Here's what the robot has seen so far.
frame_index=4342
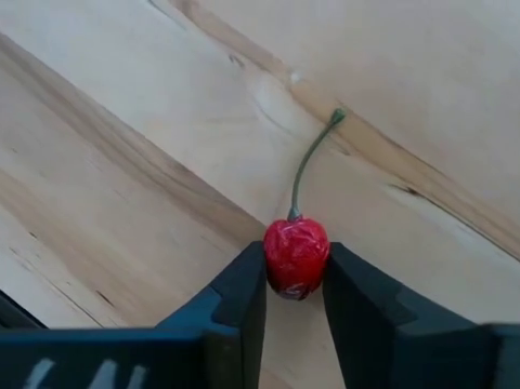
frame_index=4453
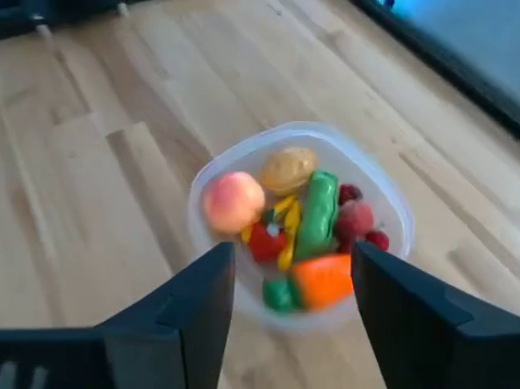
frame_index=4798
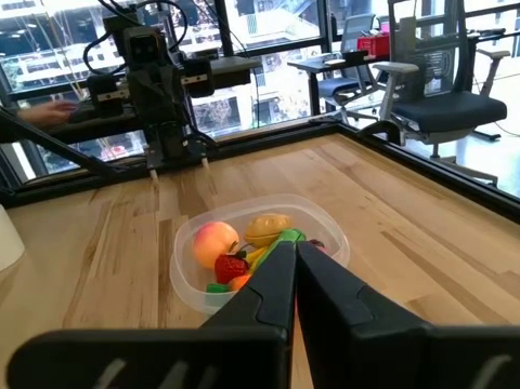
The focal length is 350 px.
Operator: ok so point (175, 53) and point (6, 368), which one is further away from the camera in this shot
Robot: Point (175, 53)
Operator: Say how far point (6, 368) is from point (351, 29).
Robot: 429.5 centimetres
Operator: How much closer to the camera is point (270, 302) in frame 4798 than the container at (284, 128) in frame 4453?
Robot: 33.8 centimetres
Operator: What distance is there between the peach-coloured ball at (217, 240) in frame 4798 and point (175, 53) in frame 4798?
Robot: 34.6 centimetres
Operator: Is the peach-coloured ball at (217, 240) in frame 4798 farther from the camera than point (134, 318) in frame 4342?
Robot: Yes
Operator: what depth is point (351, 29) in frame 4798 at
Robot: 390.4 centimetres
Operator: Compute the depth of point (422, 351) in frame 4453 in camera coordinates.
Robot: 6.8 centimetres
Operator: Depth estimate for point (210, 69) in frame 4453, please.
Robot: 46.2 centimetres
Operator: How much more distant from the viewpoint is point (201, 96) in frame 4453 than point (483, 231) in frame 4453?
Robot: 10.5 centimetres
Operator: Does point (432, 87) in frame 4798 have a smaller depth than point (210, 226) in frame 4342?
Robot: No
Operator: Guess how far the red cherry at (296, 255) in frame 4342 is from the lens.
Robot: 9.0 centimetres
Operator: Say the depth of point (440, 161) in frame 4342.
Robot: 9.6 centimetres
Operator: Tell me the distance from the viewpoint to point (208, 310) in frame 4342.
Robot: 6.4 centimetres
